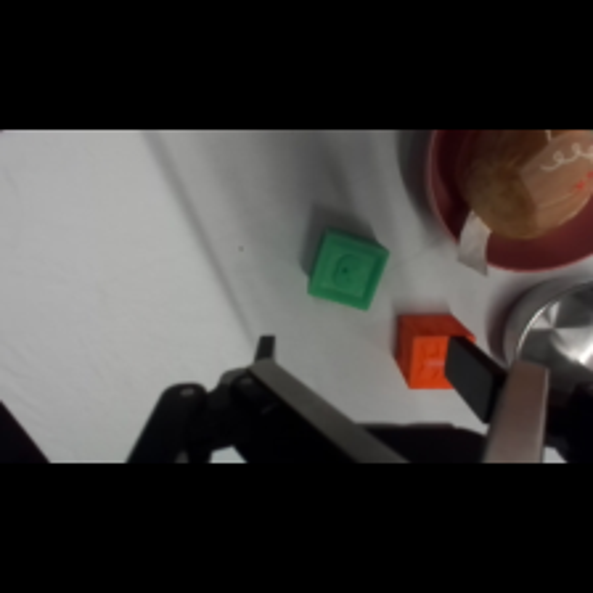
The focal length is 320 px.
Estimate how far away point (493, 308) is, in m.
0.331
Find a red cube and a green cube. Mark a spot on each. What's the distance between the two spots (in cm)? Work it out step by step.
Red cube: pixel (427, 348), depth ≈ 29.2 cm
Green cube: pixel (348, 268), depth ≈ 27.6 cm
Gap across the image ≈ 10.3 cm
Depth gap = 29.2 − 27.6 = 1.6 cm
Distance = √(gap across the image² + depth gap²) = √(10.3² + 1.6²) = 10.4 cm
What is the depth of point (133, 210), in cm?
31.5
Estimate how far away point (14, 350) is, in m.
0.369
